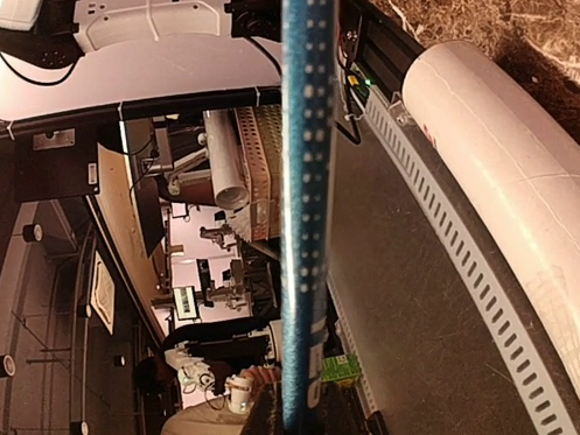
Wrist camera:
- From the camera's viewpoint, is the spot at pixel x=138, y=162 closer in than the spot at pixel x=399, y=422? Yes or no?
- no
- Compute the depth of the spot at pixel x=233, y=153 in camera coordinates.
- 76.9 centimeters
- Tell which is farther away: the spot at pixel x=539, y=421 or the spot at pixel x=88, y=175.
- the spot at pixel x=88, y=175
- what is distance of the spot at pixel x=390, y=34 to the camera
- 36.8 centimeters
